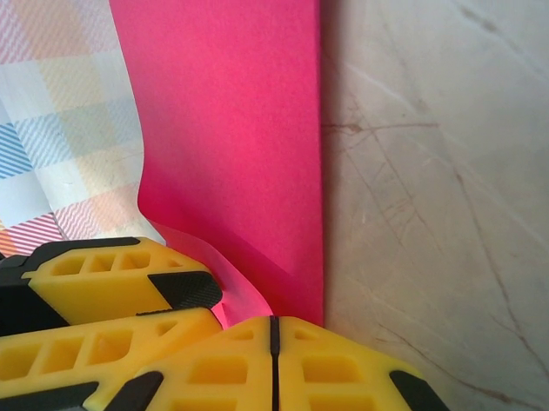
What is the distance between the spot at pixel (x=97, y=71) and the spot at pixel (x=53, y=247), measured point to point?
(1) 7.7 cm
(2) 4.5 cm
(1) 7.7 cm
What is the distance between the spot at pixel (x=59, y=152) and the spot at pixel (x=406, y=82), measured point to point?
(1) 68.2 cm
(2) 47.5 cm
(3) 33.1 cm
(3) 33.1 cm
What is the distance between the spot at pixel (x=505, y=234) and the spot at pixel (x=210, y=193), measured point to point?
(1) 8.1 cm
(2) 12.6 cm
(1) 8.1 cm
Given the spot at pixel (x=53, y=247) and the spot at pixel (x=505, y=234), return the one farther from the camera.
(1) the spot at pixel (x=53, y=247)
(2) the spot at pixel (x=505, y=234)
(1) the spot at pixel (x=53, y=247)
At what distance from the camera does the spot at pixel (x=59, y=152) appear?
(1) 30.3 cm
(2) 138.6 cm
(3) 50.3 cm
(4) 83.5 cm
(1) 30.3 cm
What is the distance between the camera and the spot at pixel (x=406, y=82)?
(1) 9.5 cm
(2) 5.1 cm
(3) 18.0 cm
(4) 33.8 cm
(2) 5.1 cm
